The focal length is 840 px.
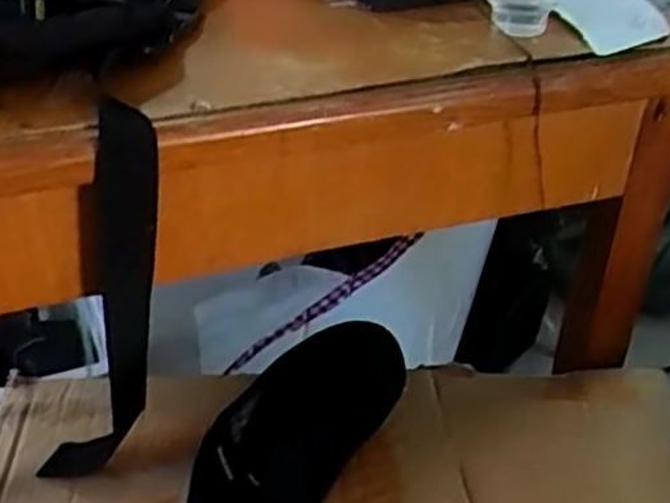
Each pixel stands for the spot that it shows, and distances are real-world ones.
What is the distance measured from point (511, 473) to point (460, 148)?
236mm

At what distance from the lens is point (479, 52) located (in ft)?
1.71

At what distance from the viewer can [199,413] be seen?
0.64 metres

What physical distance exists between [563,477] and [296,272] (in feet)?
1.81

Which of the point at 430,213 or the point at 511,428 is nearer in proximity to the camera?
the point at 430,213

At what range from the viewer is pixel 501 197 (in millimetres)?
572

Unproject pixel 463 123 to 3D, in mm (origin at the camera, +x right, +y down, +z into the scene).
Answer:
(78, -78, 509)

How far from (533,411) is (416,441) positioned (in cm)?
10.1

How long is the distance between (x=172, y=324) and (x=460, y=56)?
705mm

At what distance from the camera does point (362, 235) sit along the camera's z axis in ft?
1.82

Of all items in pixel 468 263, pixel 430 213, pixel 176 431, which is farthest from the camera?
pixel 468 263

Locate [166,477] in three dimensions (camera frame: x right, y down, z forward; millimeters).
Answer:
(-117, 157, 592)

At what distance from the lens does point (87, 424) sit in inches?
25.47

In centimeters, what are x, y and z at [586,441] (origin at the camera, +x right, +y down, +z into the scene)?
(18.7, 14.2, 63.1)

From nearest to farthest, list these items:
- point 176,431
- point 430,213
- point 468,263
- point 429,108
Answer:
point 429,108 < point 430,213 < point 176,431 < point 468,263

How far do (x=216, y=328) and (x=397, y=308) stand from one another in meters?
0.26

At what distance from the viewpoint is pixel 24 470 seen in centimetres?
60.6

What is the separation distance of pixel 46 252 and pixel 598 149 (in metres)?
0.36

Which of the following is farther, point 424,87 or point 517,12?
point 517,12

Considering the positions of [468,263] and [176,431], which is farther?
[468,263]

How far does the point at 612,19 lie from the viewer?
57.6 cm

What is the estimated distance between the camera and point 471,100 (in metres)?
0.51

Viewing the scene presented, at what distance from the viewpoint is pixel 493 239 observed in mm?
1059
